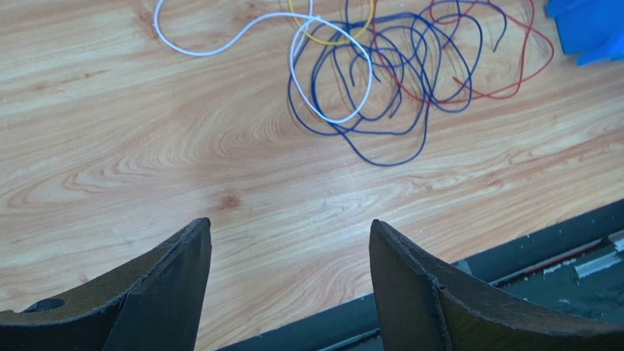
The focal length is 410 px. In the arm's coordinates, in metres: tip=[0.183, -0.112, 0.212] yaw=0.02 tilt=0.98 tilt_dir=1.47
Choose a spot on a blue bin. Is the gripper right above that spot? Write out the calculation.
Blue bin: at (616, 7)
Spot straight below the gripper: (249, 223)
Gap right in the image ≈ 0.313 m
Gap up in the image ≈ 0.192 m
Image right, in the arm's axes = (cos(yaw), sin(yaw)) = (cos(0.02), sin(0.02)) = (1.000, 0.020)
Image up, in the arm's axes = (-sin(yaw), cos(yaw)) = (-0.020, 1.000)
Move = gap right * image right + gap up * image up = 0.313 * (1.000, 0.020) + 0.192 * (-0.020, 1.000) = (0.309, 0.198) m
New position = tip + move = (0.183, -0.112) + (0.309, 0.198) = (0.492, 0.086) m
Distance to move = sqrt(0.309^2 + 0.198^2) = 0.367 m
Lined up (within 0.02 m)? 0.367 >= 0.02, so no
